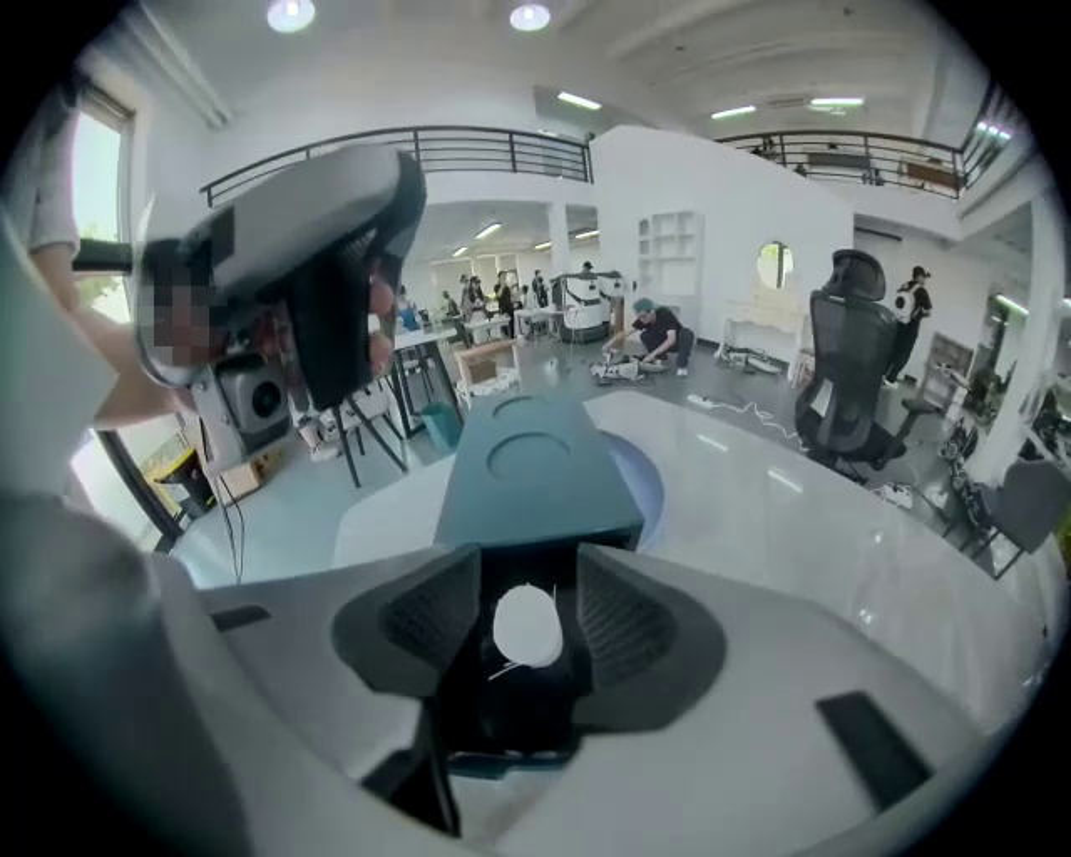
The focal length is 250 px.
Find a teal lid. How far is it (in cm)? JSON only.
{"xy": [539, 471], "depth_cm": 21.8}
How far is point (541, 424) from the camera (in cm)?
28.4
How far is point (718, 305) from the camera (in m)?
2.934
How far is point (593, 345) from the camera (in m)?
3.953
